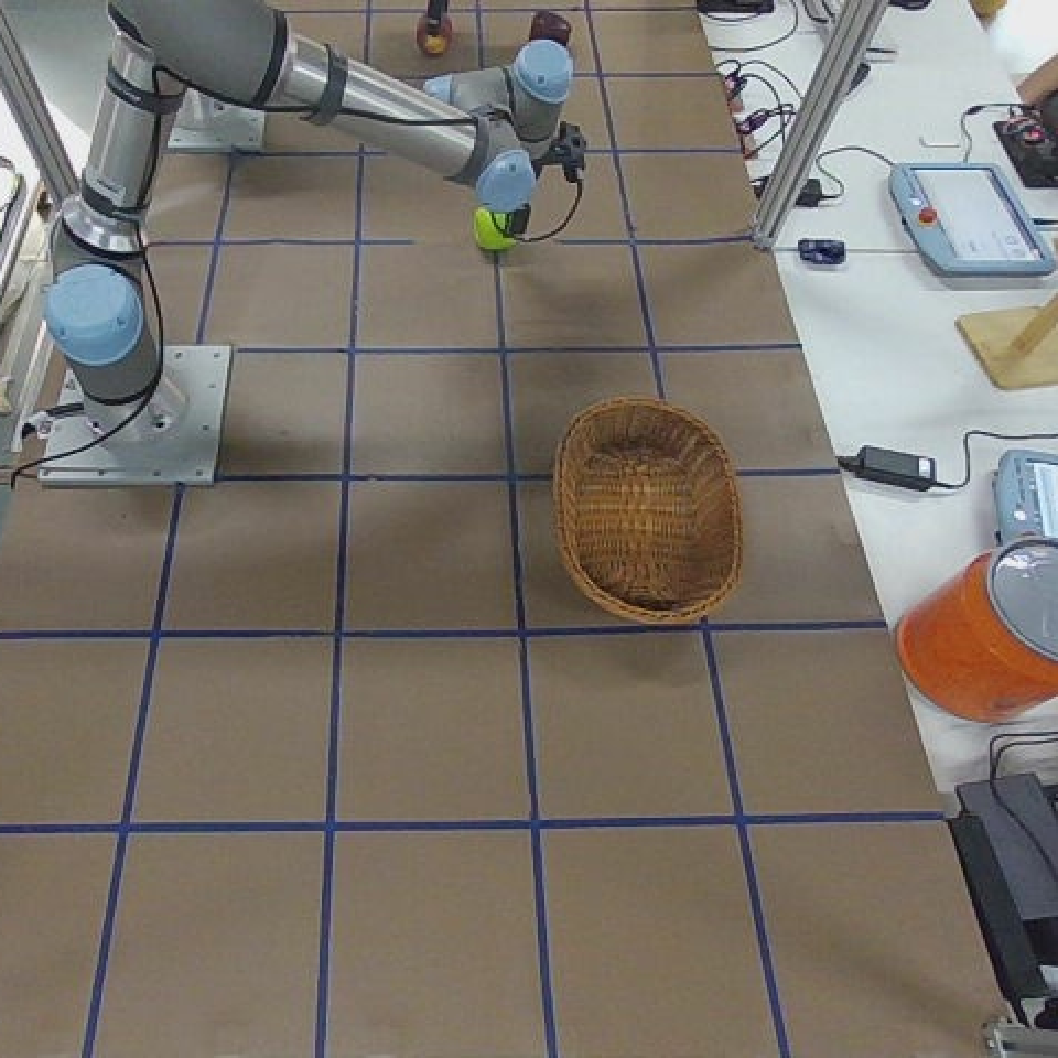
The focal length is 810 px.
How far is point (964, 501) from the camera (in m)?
1.242
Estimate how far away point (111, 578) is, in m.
1.099
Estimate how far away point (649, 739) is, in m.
0.994
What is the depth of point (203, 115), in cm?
154.8
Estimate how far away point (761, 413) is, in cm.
122.9
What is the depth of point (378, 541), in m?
1.128
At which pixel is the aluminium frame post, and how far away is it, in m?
(847, 45), 1.103 m
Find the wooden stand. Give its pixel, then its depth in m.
(1026, 347), 1.365 m
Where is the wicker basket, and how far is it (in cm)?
(649, 508), 112.8 cm
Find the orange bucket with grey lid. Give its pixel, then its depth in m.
(1006, 629), 0.925 m
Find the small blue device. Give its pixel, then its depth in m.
(814, 250), 1.490 m
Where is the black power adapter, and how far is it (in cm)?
(904, 470), 125.3 cm
